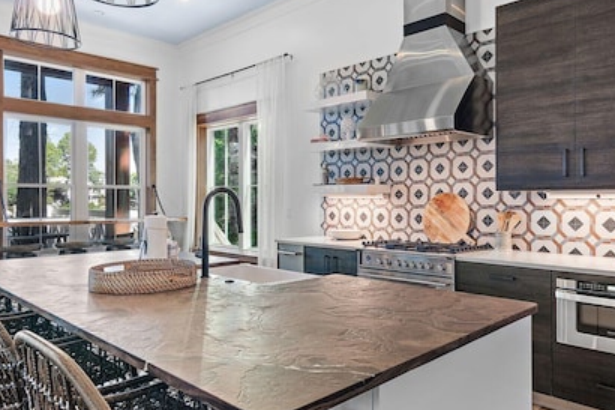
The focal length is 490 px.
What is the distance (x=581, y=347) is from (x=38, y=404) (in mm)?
2497

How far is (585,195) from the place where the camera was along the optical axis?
2963 mm

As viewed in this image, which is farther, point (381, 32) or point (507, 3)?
point (381, 32)

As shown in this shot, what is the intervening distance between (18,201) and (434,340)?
5.52 meters

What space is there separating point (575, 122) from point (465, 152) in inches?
37.1

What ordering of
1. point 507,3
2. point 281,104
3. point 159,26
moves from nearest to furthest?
point 507,3, point 281,104, point 159,26

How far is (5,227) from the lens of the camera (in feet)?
17.4

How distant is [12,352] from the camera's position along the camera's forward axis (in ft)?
4.19

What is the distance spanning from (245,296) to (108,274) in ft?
1.82

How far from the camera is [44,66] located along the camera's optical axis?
5.73 metres

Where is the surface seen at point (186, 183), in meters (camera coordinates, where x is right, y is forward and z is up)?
(-1.50, 6.37, 0.27)

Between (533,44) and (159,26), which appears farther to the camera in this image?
(159,26)

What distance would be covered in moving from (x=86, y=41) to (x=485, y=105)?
15.4 ft

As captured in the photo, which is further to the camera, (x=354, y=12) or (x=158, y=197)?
(x=158, y=197)

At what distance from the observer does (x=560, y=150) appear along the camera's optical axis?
278 centimetres

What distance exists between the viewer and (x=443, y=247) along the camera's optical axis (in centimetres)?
336

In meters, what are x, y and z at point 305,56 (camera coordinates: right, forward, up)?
(-0.01, 4.91, 1.47)

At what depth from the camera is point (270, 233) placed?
16.4 feet

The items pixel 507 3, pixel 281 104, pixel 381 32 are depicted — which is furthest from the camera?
pixel 281 104

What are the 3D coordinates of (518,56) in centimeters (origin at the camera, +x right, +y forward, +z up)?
(132, 299, 93)

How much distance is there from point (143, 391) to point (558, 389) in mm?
2277

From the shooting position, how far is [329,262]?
3.90m

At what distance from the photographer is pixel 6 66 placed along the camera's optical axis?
5.47m
